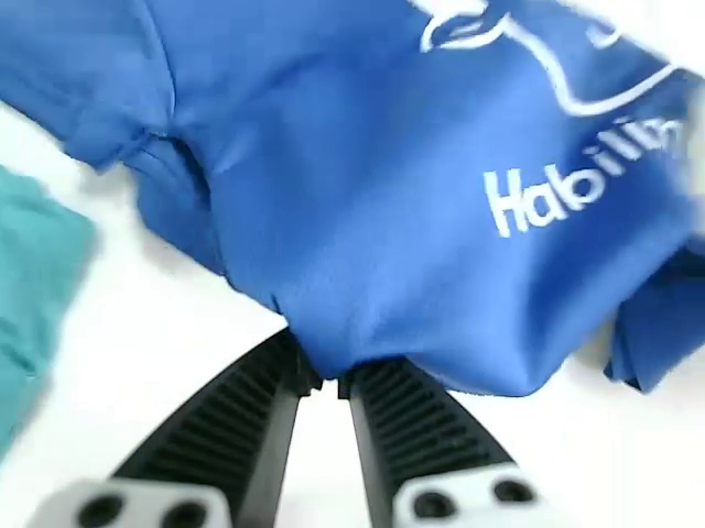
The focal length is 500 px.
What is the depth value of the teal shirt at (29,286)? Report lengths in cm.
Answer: 21.8 centimeters
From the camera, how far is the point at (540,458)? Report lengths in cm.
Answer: 22.8 centimeters
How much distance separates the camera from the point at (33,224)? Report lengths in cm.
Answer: 21.3 centimeters
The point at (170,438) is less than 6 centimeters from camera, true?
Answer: no
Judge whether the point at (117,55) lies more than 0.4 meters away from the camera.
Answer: no
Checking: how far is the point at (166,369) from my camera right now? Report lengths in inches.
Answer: 9.1 inches
